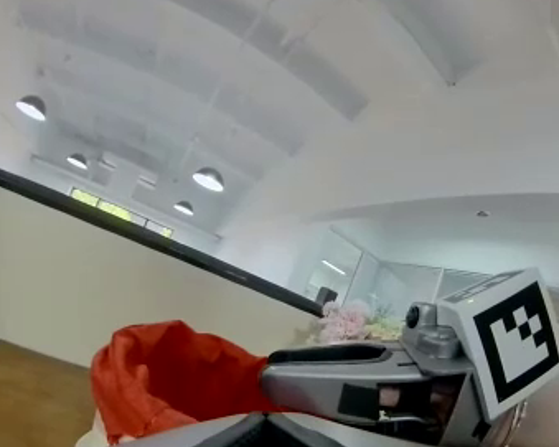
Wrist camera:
- lens-to-pixel (x=147, y=289) distance: 0.4 m
- farther of pixel (x=335, y=375) and pixel (x=126, y=119): Pixel (x=126, y=119)
- direct distance pixel (x=253, y=104)–pixel (x=218, y=330): 3.8 m
- pixel (x=409, y=230) / pixel (x=335, y=375) distance: 4.2 m
- depth at pixel (x=409, y=230): 3.8 m
